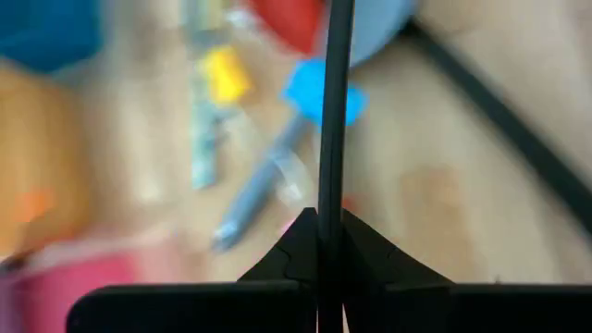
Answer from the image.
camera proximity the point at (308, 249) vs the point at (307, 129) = the point at (308, 249)
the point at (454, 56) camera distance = 215mm
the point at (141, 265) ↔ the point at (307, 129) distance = 225mm
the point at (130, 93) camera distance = 316mm
